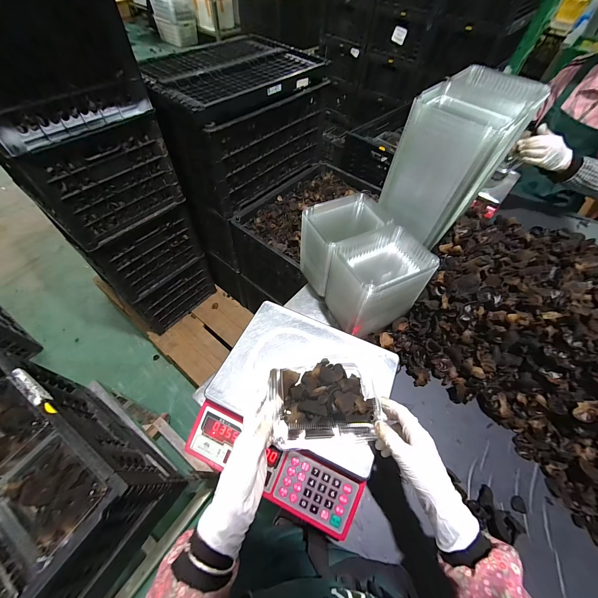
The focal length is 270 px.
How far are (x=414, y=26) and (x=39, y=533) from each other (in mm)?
2560

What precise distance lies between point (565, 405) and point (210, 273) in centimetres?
132.8

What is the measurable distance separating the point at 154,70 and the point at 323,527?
120.1cm

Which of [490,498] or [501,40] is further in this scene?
[501,40]

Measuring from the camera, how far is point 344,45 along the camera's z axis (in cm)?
186.3

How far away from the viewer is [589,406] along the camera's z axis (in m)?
0.473

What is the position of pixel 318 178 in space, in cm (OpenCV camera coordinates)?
(8.2, -52.1, 115.0)

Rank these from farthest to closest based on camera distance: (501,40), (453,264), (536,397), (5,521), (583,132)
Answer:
(501,40) → (583,132) → (453,264) → (536,397) → (5,521)

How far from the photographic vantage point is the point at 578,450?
484 millimetres

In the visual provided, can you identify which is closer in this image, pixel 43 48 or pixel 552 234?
pixel 43 48

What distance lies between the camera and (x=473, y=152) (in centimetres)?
47.2

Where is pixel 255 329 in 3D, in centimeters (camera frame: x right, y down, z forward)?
(-8.8, 6.2, 53.1)

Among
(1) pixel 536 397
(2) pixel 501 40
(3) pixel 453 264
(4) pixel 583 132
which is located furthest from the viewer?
(2) pixel 501 40

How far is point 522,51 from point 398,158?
231.9cm

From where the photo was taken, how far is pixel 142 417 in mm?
1004

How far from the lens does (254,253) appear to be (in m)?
0.997

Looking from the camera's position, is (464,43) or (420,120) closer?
(420,120)

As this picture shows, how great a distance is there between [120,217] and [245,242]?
0.393 m

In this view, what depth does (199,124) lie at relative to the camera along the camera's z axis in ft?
2.266

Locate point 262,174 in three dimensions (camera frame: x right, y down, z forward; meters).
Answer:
(-0.130, -0.449, 0.961)

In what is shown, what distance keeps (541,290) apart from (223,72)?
103.4 centimetres

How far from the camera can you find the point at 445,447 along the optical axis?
520 millimetres

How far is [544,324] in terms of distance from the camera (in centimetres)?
51.7
